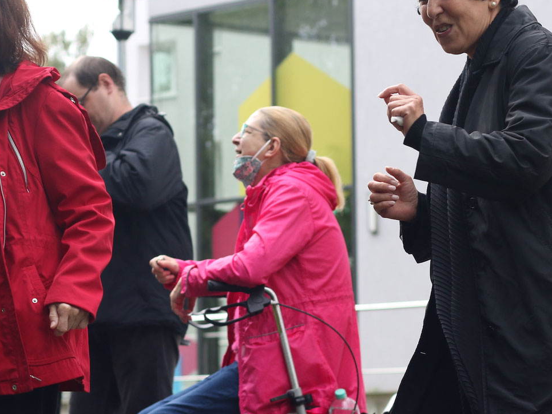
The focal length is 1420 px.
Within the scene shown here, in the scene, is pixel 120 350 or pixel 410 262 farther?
pixel 410 262

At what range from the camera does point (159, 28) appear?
22.6m

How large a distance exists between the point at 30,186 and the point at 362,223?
16.1 metres

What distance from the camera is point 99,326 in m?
6.55

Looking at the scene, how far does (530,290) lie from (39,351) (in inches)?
52.3

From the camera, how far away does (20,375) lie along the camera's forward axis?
3.81 meters

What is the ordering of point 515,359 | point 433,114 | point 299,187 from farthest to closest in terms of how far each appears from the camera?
point 433,114
point 299,187
point 515,359

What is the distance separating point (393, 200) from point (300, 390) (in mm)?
1656

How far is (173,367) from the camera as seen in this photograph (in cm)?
676

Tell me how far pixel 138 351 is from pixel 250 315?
1.06m

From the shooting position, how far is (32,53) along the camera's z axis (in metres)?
4.32

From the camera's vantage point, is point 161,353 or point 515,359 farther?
point 161,353

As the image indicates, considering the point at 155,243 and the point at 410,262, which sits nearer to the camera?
the point at 155,243

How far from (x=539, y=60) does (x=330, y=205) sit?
7.18 ft

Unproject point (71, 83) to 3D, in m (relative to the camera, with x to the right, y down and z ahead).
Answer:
(-1.00, -0.60, 6.95)

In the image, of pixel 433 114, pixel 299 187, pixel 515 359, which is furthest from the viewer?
pixel 433 114

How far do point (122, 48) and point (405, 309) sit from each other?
418 cm

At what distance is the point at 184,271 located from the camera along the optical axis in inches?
219

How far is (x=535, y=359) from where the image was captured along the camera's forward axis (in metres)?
3.75

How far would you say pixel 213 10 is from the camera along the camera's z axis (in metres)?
21.9

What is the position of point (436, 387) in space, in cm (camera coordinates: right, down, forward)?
(47, 54, 422)

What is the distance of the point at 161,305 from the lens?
656 cm

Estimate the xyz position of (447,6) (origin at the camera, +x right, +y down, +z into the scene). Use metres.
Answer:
(0.49, -0.57, 4.10)
